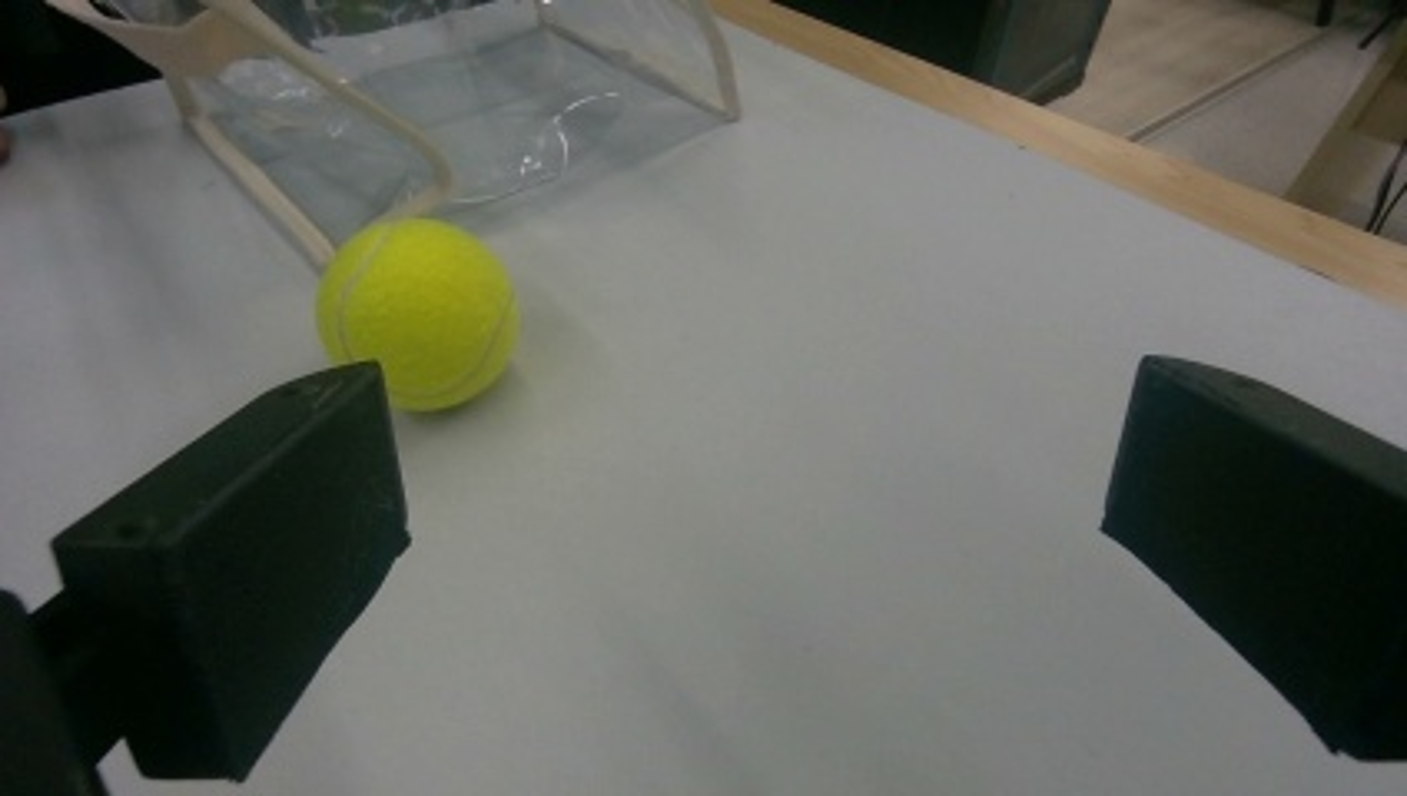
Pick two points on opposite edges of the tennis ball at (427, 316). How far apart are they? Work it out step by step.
Real size ≈ 6.3 cm
Edges: (340, 253), (502, 370)
Size in the image = √((502 − 340)² + (370 − 253)²) = 200 px
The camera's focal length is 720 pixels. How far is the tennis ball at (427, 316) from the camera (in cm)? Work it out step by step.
Depth = focal length × real size ÷ size in the image = 720 × 6.3 ÷ 200 = 22.7 cm
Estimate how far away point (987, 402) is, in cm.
27.1
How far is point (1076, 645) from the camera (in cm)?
20.6
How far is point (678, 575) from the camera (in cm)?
22.1
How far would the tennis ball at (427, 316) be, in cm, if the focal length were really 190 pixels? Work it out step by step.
Depth = focal length × real size ÷ size in the image = 190 × 6.3 ÷ 200 = 6.0 cm
